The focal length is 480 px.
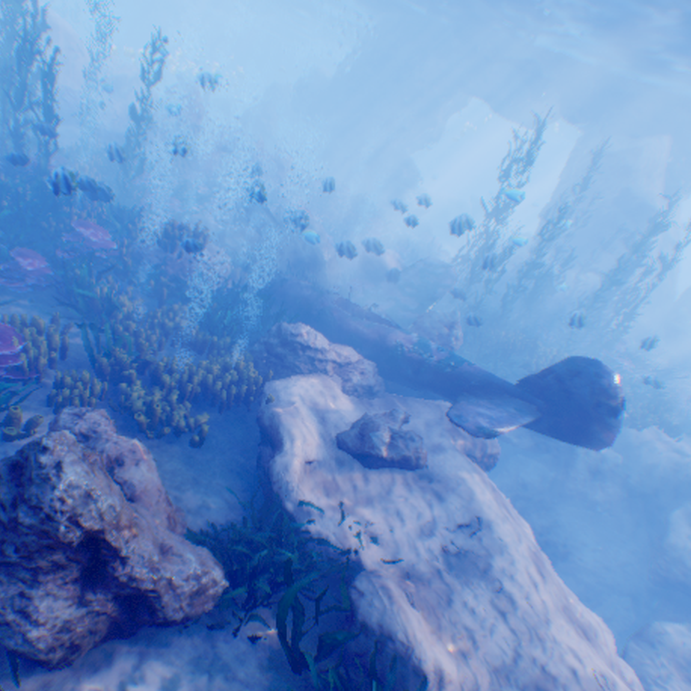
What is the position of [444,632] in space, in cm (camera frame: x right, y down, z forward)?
(131, 389, 644)

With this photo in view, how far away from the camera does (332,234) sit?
25922 mm

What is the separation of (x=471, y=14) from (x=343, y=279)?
59.8 feet

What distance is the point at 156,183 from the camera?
19411mm

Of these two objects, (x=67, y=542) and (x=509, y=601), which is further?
(x=509, y=601)

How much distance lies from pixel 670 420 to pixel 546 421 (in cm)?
1271

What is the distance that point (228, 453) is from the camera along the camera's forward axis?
866 centimetres

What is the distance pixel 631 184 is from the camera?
27.2 m

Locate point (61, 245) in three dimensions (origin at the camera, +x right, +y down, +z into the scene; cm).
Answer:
(-746, -261, 1207)

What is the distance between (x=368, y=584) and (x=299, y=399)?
4337mm

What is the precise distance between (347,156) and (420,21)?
30.2ft

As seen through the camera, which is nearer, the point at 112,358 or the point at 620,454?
the point at 112,358

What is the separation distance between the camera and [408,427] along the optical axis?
11.0m

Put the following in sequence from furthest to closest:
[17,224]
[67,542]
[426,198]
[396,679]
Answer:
[426,198] → [17,224] → [396,679] → [67,542]

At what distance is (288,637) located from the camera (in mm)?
5658

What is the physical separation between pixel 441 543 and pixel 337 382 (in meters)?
4.45

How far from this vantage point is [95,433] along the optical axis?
605cm

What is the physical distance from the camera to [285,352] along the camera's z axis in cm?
1122

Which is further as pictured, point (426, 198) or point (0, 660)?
point (426, 198)

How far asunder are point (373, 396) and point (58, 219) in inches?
379

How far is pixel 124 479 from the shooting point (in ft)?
18.5

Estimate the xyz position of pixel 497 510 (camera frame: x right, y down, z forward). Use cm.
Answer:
(272, 305, 899)

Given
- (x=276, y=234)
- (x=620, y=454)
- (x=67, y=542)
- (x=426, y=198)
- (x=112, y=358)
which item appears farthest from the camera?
(x=276, y=234)
